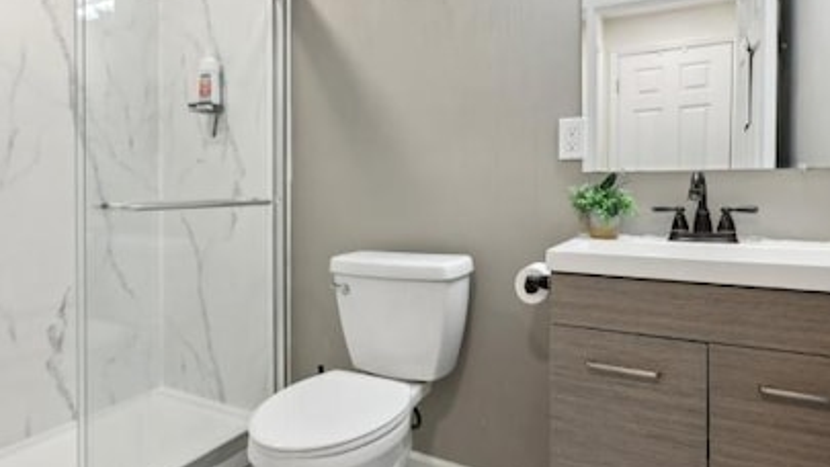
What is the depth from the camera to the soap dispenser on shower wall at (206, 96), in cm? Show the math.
Opposite edges: (208, 55), (214, 137)
True size across the view ≈ 31.4 cm
Size in the image = sqrt((214 - 208)^2 + (137 - 55)^2) = 82 px
Focal length ≈ 550 px
Distance from the camera = focal length * true size / size in the image = 550 * 31.4 / 82 = 210.6 cm
